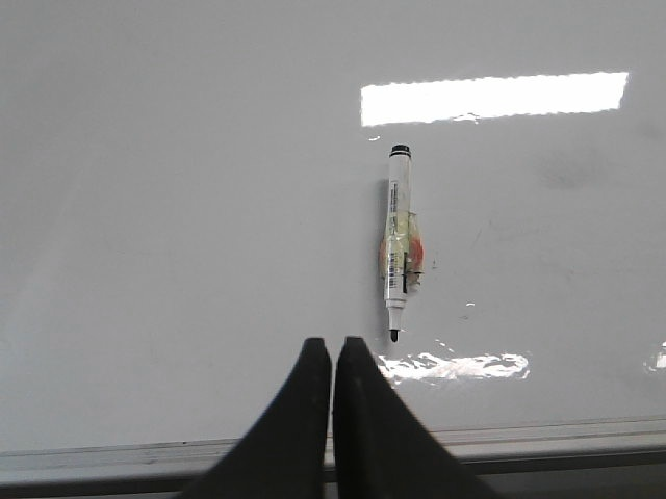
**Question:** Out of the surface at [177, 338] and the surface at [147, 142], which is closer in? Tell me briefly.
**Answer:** Closer: the surface at [177, 338]

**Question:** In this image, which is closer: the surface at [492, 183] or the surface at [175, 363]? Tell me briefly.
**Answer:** Going with the surface at [175, 363].

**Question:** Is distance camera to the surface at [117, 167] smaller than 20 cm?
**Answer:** no

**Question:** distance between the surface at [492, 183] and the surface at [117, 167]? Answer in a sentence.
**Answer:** The distance is about 27.9 cm.

